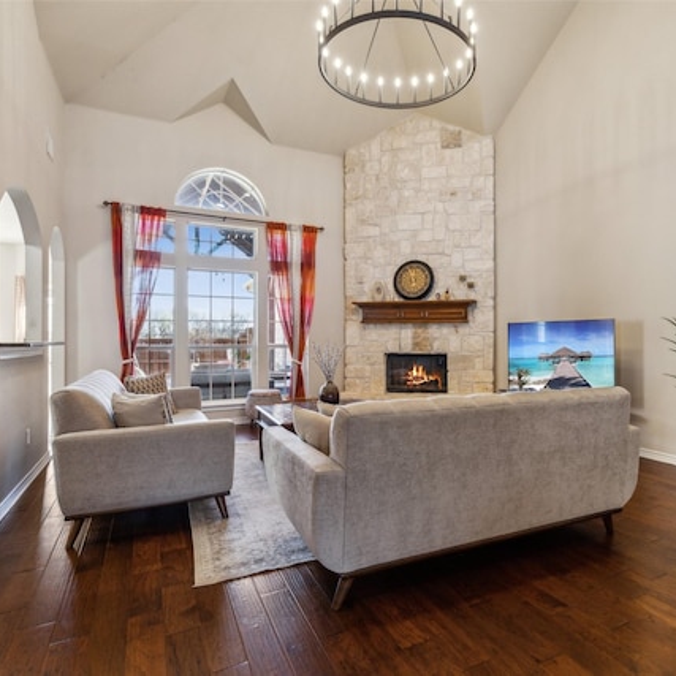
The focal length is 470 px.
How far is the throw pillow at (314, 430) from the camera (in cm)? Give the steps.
Edges: (294, 406), (328, 454)
Actual size: about 29.6 cm
Apparent size = sqrt((328 - 294)^2 + (454 - 406)^2) = 59 px
Depth = focal length * actual size / apparent size = 470 * 29.6 / 59 = 235.8 cm
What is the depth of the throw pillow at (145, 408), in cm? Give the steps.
Edges: (112, 417), (171, 413)
Actual size: about 36.5 cm
Apparent size = sqrt((171 - 112)^2 + (417 - 413)^2) = 59 px
Depth = focal length * actual size / apparent size = 470 * 36.5 / 59 = 290.8 cm
